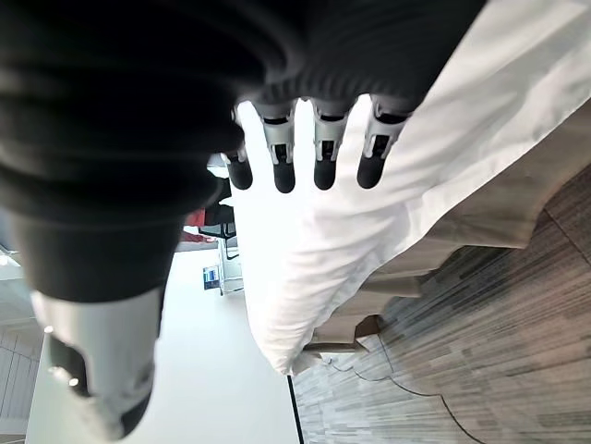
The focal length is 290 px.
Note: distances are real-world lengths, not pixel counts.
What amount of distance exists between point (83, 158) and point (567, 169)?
0.544 metres

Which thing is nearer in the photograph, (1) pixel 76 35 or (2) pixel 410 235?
(1) pixel 76 35

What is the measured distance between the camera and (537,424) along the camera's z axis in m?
0.681

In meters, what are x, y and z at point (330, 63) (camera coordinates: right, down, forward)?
(0.016, -0.057, 0.096)

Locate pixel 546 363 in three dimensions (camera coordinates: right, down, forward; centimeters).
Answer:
(60.0, 28.8, 65.6)

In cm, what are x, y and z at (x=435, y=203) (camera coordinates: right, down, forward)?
(15.5, -3.3, 29.3)

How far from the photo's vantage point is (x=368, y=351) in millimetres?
1330

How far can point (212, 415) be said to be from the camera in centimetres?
229.2

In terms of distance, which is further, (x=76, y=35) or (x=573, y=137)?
(x=573, y=137)

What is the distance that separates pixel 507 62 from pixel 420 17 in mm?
160

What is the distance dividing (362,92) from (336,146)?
70 mm

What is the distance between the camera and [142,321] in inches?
4.97

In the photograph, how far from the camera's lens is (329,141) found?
0.175 m

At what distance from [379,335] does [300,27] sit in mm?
1321

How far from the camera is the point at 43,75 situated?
0.066 metres

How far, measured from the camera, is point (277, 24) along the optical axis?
0.079 metres

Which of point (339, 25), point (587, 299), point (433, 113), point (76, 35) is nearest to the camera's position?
point (76, 35)

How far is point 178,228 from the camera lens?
0.354 feet

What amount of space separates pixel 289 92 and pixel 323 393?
2.091 meters

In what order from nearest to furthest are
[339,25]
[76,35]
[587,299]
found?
[76,35] → [339,25] → [587,299]

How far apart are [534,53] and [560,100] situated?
1.62 inches

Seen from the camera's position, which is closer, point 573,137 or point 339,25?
point 339,25

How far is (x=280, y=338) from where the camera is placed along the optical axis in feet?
2.789
